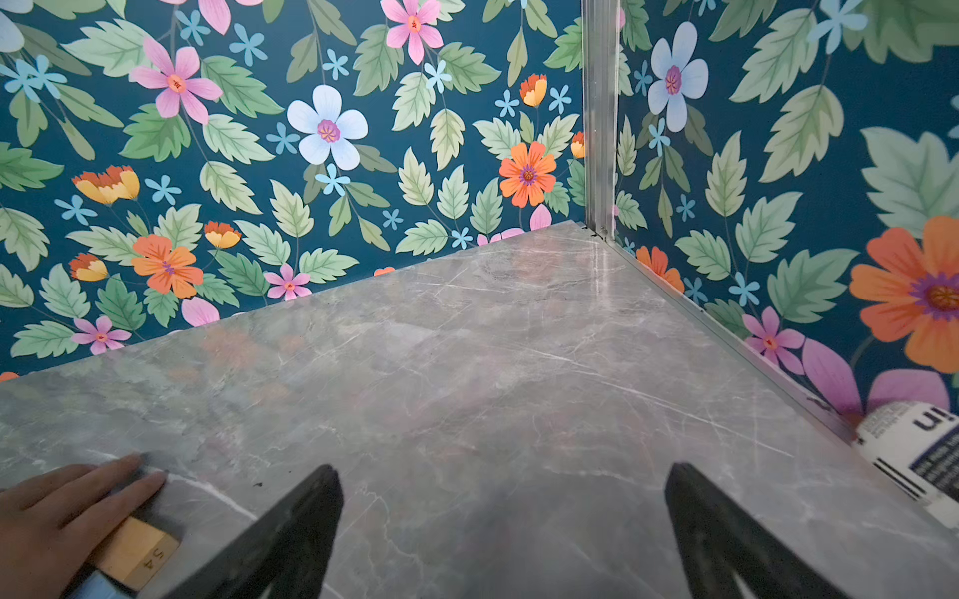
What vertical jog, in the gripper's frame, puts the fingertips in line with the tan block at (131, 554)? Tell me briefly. The gripper should go 141 millimetres down.
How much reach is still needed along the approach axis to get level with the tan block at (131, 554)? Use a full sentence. The tan block at (131, 554) lies ahead of the gripper tips, along the gripper axis, by 57 millimetres.
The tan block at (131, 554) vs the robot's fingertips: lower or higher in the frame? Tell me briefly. The tan block at (131, 554) is lower in the frame.
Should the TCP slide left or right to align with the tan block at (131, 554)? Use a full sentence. The lateral correction needed for the tan block at (131, 554) is to the left.
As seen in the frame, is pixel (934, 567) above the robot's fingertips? No.
